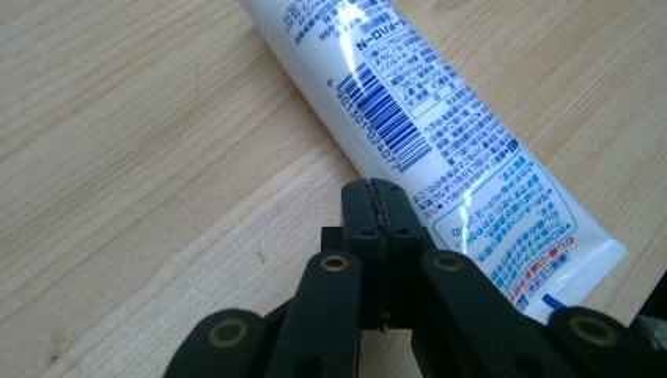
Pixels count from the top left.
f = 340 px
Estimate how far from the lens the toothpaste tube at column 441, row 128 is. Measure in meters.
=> 0.103 m
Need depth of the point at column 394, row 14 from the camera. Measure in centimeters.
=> 10.9 cm
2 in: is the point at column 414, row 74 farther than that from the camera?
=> yes
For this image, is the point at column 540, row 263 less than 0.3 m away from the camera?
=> yes
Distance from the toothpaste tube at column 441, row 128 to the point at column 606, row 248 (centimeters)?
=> 6.4 cm
